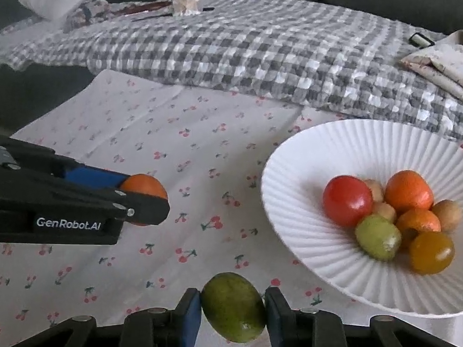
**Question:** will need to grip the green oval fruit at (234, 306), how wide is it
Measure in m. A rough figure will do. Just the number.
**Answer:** 0.02

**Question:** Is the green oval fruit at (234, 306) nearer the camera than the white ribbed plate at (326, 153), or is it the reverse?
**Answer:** green oval fruit

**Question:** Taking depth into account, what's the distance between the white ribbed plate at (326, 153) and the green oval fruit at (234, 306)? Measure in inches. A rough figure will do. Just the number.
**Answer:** 8

